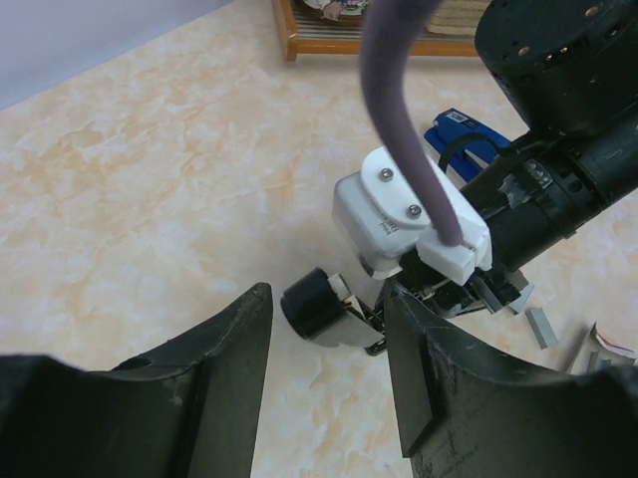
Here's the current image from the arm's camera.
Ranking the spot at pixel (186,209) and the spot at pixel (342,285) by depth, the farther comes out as the spot at pixel (186,209).
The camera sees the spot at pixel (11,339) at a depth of 28.4 cm.
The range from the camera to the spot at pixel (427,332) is 9.2 cm.
